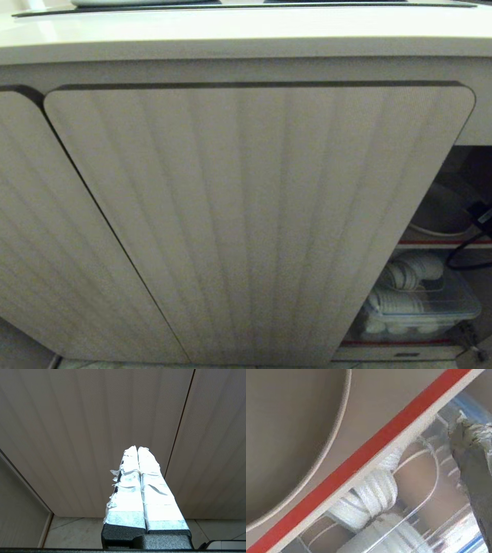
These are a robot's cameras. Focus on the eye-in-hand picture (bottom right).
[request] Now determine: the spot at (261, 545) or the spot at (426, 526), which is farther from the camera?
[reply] spot at (426, 526)
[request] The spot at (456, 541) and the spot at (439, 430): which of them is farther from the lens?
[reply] spot at (439, 430)
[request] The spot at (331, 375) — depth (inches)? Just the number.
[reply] 8.2
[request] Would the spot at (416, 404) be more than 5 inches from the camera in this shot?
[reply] yes
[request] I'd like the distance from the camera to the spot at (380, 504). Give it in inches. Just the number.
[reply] 16.5
